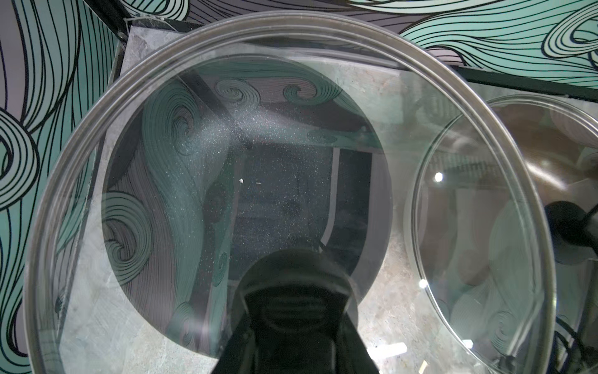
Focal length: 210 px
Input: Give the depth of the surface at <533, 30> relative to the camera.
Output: roughly 32cm
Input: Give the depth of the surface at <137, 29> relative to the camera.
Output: roughly 34cm
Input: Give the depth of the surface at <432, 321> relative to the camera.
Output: roughly 31cm
